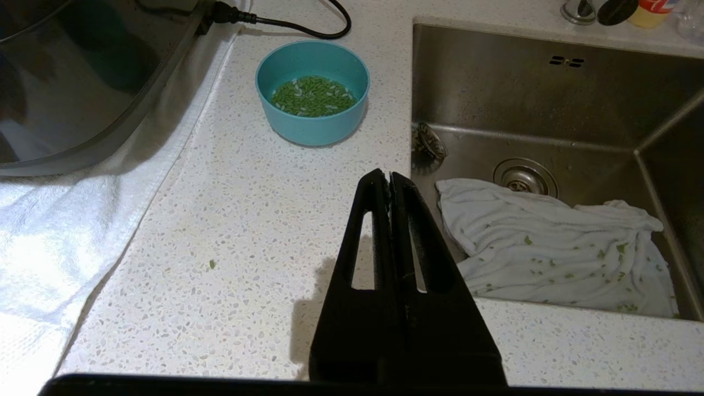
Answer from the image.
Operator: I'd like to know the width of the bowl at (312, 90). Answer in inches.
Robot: about 4.2 inches
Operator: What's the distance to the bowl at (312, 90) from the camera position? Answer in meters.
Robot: about 0.377 meters
